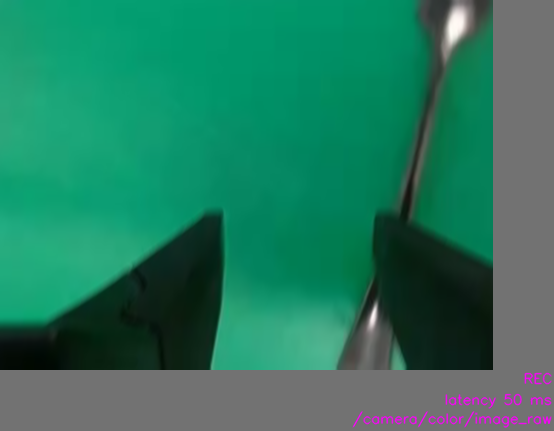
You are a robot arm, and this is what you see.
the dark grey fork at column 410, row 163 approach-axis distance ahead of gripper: 2.0in.
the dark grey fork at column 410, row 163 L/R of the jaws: Right.
